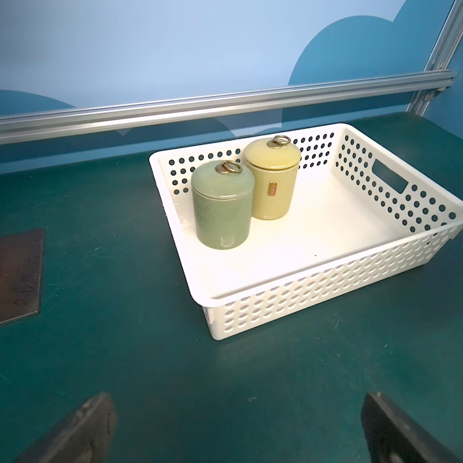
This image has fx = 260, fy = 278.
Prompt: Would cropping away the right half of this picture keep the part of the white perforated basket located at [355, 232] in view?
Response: no

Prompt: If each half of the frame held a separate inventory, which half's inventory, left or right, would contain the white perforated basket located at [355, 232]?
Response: right

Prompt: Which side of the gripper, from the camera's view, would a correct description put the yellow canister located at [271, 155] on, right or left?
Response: right

